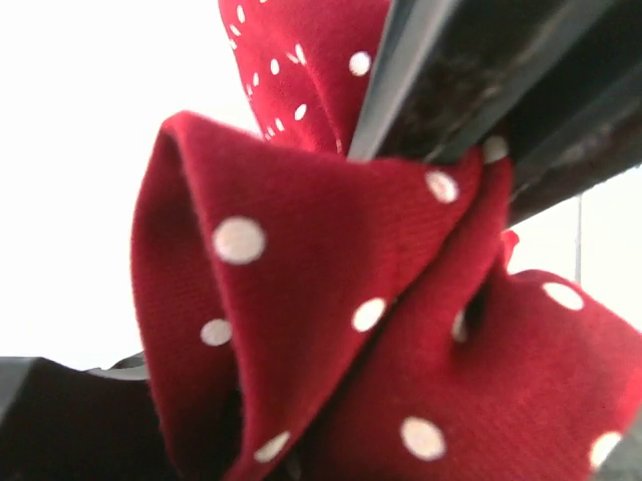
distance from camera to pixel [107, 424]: 3 centimeters
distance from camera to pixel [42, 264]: 14 centimeters
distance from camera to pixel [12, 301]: 14 centimeters
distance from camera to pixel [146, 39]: 17 centimeters
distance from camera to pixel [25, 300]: 14 centimeters
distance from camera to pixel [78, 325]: 15 centimeters
